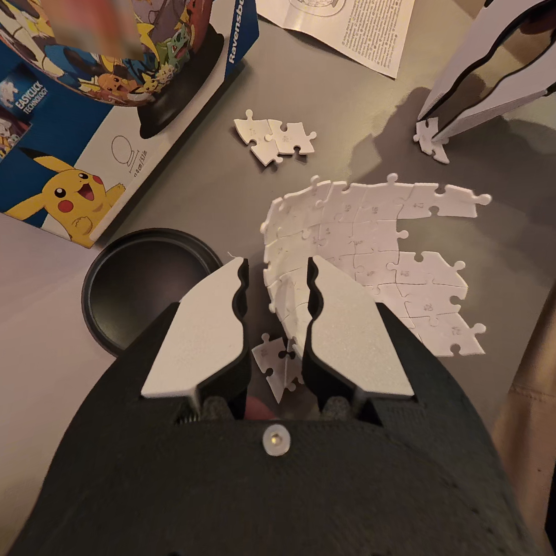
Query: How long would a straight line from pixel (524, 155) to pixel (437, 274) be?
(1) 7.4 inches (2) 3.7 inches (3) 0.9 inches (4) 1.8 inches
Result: 1
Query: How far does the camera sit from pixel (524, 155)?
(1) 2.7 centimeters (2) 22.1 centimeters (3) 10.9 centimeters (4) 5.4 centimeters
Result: 2
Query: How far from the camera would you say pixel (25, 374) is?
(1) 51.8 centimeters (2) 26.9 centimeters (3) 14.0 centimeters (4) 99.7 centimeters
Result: 3
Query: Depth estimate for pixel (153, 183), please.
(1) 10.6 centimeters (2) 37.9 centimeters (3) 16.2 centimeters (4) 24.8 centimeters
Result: 3
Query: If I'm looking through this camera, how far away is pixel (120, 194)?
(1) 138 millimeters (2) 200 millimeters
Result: 1
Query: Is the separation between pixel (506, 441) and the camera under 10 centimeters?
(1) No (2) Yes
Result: 1
